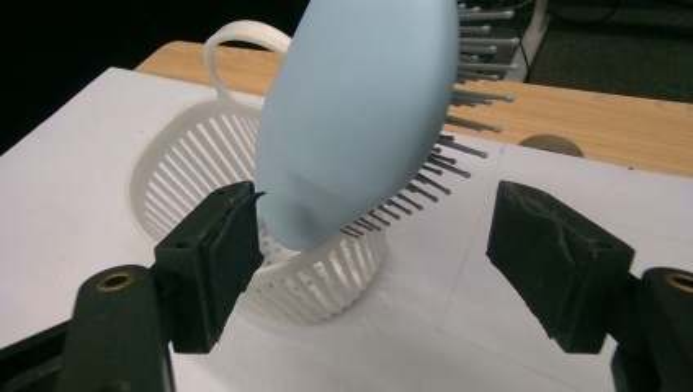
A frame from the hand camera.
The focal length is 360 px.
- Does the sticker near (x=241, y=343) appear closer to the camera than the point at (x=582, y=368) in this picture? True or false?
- I don't see any sticker in this image.
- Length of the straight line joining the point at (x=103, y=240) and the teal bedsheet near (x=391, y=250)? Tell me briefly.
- I can't see the teal bedsheet here.
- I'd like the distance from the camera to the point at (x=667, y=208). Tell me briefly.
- It's 21.7 centimetres away.
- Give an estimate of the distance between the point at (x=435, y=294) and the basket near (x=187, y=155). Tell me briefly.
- The distance is about 17.8 centimetres.
